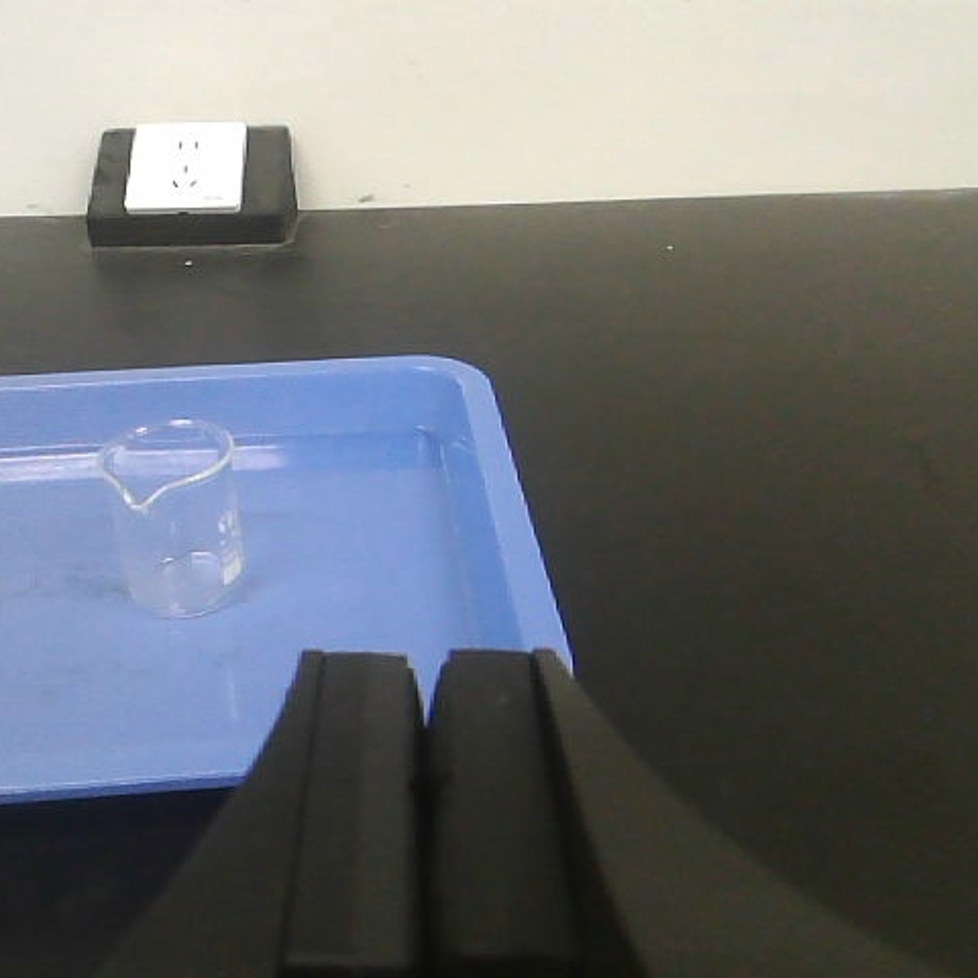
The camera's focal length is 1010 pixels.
Operator: Is the wall socket narrow enough to fit between fingers with a 120 mm opening? Yes or no?
Robot: yes
Operator: Keeping the camera still, which direction would the wall socket have to move to be centred left-to-right in the image? Answer left or right.
Robot: right
